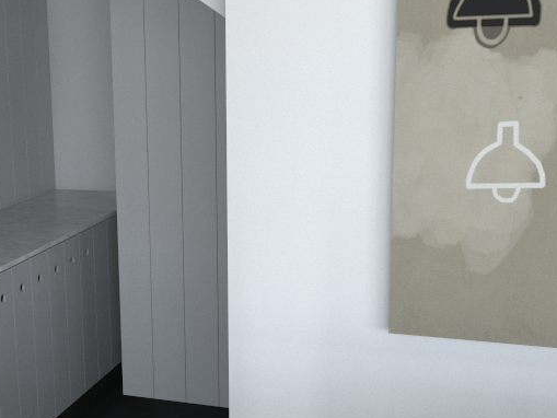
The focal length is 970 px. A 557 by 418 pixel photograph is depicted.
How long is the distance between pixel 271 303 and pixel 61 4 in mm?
2796

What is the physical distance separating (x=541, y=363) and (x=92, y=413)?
2388 millimetres

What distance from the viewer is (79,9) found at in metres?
4.97

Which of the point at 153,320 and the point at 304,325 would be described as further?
the point at 153,320

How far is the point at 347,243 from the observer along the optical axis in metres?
2.72

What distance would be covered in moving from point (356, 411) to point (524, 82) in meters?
1.01

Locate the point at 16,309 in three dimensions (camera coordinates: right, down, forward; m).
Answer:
(-1.02, 0.39, 3.67)

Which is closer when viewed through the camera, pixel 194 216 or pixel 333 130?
pixel 333 130

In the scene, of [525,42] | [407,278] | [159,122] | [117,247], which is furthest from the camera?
[117,247]

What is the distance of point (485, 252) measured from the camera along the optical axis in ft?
8.48

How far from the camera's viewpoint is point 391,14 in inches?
102

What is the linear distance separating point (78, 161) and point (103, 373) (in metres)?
1.23

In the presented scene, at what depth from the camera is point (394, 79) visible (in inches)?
103

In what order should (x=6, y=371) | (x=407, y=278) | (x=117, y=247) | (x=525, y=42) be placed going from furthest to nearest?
(x=117, y=247) > (x=6, y=371) > (x=407, y=278) > (x=525, y=42)

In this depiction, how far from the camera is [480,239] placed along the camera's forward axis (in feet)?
8.47

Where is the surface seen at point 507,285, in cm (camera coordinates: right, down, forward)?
(57, 20, 259)

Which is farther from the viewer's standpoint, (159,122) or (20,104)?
(20,104)

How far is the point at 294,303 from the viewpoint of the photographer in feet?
9.17

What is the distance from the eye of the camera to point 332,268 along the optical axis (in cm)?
275

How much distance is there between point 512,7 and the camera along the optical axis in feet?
8.06

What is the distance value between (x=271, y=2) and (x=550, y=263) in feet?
3.22

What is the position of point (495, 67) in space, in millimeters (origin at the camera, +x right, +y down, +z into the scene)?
(519, -345, 2491)

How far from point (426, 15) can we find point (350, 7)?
21 cm
